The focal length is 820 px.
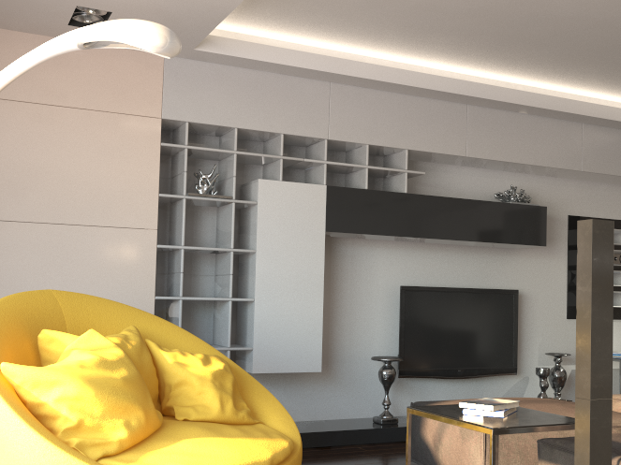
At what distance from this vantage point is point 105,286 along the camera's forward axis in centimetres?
510

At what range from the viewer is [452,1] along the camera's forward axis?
4.64 metres

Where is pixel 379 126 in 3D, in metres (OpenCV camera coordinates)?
(0.50, -0.76, 5.90)

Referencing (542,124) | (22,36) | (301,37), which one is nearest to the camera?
(22,36)

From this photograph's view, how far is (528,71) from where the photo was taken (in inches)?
233

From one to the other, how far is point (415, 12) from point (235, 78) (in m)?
1.31

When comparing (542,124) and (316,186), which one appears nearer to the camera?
(316,186)

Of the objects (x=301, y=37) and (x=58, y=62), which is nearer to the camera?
(x=58, y=62)

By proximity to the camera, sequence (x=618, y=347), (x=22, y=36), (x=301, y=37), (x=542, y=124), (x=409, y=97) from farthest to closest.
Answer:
1. (x=618, y=347)
2. (x=542, y=124)
3. (x=409, y=97)
4. (x=301, y=37)
5. (x=22, y=36)

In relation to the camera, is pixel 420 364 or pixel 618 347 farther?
pixel 618 347

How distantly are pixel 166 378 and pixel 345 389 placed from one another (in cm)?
261

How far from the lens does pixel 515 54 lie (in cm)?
554

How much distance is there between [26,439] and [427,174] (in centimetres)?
430

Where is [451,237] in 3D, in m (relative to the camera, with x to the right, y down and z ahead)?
(1.05, 0.03, 6.07)

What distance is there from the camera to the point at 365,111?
19.2 ft

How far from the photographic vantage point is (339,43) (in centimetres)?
552

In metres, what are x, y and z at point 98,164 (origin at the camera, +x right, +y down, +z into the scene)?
(-1.26, -0.41, 5.14)

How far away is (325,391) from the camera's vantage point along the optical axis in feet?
19.7

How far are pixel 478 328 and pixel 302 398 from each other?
1522 mm

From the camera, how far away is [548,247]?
690 centimetres

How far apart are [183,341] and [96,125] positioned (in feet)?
5.58

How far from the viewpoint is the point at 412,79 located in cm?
578

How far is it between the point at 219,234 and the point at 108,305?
1768mm
